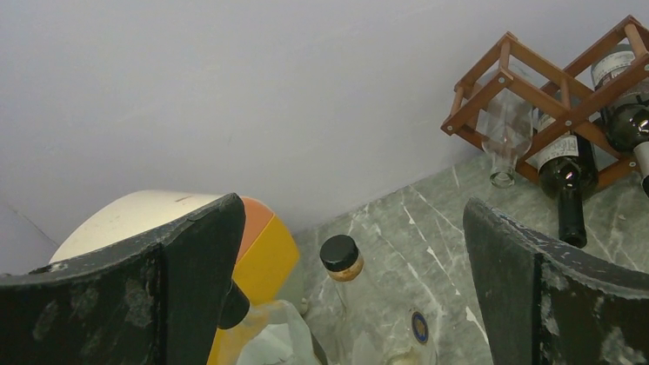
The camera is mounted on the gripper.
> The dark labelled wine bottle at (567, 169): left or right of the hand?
From what I can see, right.
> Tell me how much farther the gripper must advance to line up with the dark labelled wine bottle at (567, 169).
I'd say 22.2cm.
